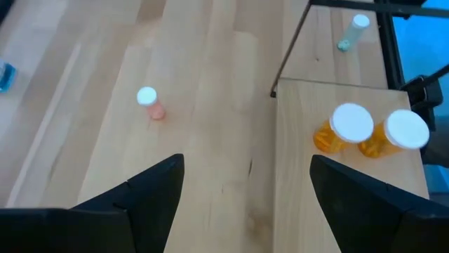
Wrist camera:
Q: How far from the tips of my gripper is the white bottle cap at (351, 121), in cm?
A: 19.1 centimetres
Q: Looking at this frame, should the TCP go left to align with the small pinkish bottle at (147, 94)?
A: Yes
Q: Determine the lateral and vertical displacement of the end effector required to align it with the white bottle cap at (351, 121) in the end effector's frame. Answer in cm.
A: Right by 12.7 centimetres, down by 2.2 centimetres
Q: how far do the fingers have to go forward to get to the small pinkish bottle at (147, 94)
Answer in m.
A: 0.209 metres
